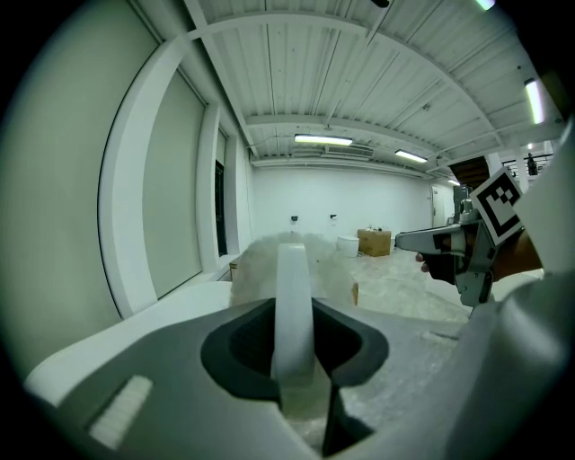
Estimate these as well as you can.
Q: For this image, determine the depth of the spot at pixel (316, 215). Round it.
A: The spot at pixel (316, 215) sits about 3.5 meters away.
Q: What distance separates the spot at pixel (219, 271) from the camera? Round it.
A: Close to 1.5 meters.
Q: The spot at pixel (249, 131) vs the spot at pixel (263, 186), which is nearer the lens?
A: The spot at pixel (249, 131) is nearer the lens.
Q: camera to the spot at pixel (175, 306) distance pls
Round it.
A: That's 0.6 meters.
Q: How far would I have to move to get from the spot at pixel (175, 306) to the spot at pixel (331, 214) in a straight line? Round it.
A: About 3.6 meters apart.
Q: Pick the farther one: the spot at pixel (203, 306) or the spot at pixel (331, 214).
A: It's the spot at pixel (331, 214).
